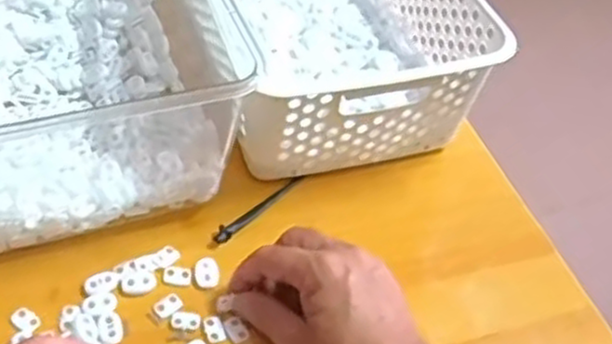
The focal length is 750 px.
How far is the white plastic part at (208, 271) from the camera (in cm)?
51.7
